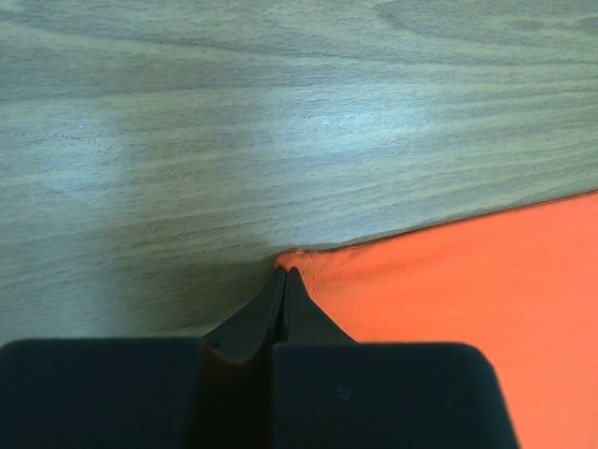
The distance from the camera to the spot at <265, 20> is 13 centimeters.
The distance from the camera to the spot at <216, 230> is 14 centimeters.
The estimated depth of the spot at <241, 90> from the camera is 13 centimeters.
